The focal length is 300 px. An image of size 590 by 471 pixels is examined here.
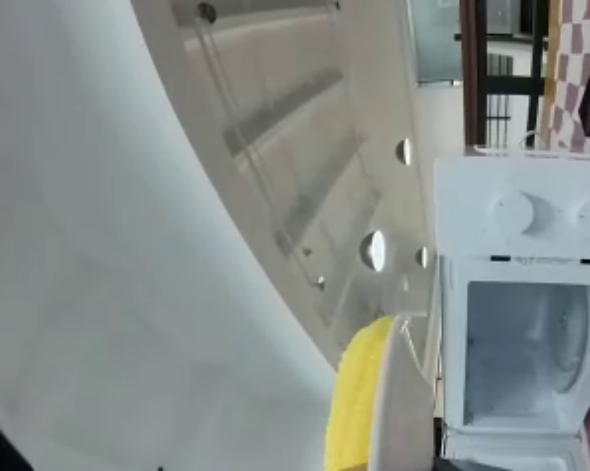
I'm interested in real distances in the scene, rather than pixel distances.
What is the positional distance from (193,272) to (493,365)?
6.618 ft

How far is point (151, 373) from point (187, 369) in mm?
364

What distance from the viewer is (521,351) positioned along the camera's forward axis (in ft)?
1.55

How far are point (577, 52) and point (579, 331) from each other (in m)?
0.56

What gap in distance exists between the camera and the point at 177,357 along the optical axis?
2855 mm

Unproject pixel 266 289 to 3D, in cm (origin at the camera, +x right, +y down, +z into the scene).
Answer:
(-19.1, 34.1, 199.6)

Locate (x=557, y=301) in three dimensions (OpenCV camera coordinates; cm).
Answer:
(45.4, 10.0, 37.9)

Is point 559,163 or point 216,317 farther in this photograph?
point 216,317

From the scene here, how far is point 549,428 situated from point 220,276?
2.00 metres

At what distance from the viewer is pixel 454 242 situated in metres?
0.26

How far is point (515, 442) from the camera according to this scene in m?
0.30

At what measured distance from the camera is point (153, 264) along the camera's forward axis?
2286 mm

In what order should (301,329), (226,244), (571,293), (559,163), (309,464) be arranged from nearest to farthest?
(559,163) < (571,293) < (226,244) < (301,329) < (309,464)

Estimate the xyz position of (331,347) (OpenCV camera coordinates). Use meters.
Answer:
(0.277, 0.963, 2.513)

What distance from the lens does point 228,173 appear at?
5.466 ft

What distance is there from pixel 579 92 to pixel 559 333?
0.49 metres

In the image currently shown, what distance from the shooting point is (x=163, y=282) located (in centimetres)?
240.1

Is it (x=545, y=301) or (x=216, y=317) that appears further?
(x=216, y=317)

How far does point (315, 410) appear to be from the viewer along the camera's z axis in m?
3.35

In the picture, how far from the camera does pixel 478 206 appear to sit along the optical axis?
0.772ft

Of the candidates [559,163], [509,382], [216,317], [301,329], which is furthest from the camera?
[216,317]

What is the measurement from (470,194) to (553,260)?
0.13 m
